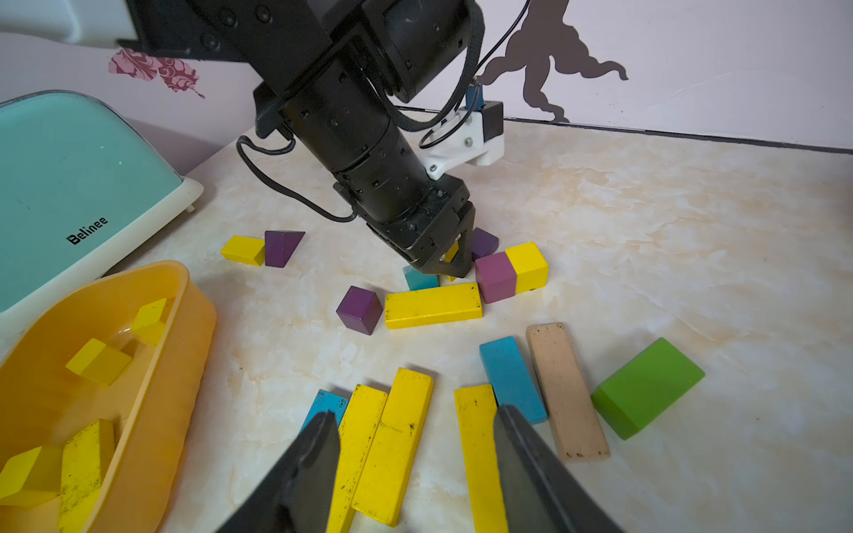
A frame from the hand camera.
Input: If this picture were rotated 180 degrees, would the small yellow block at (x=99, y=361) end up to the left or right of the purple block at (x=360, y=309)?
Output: right
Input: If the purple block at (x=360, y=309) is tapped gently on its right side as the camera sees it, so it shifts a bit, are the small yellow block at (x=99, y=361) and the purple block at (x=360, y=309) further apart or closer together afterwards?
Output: closer together
